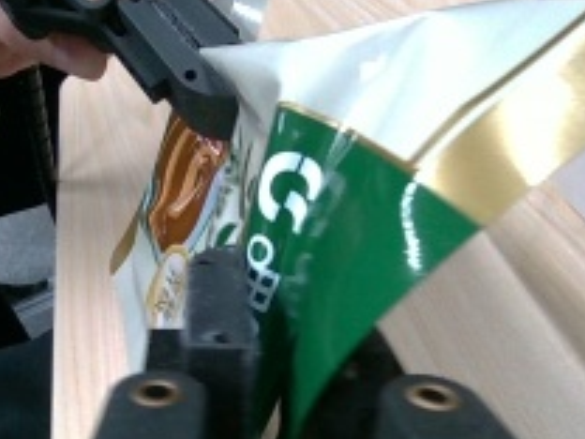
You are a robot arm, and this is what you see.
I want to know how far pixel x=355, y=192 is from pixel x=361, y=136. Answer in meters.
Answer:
0.008m
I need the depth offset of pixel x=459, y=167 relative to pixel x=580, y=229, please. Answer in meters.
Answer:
-0.155m
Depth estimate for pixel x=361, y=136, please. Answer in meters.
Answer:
0.082m
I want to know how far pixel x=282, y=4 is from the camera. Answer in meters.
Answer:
0.438m
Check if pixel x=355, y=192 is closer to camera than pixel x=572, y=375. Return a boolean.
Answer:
true
